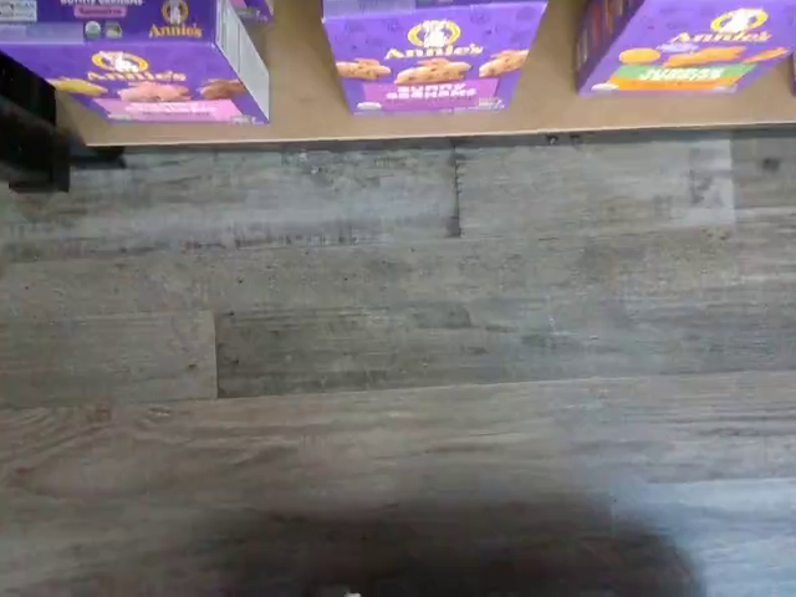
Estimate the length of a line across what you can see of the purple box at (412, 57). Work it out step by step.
Actual size ≈ 13.6 cm
Endpoints: (335, 57), (526, 57)
Apparent size = 526 − 335 = 191 px
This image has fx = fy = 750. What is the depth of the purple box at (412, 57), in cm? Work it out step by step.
Distance from the camera = focal length × actual size / apparent size = 750 × 13.6 / 191 = 53.4 cm
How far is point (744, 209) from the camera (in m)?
0.72
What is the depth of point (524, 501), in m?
0.71
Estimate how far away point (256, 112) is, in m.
0.62
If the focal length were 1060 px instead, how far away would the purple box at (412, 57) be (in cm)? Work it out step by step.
Distance from the camera = focal length × actual size / apparent size = 1060 × 13.6 / 191 = 75.5 cm
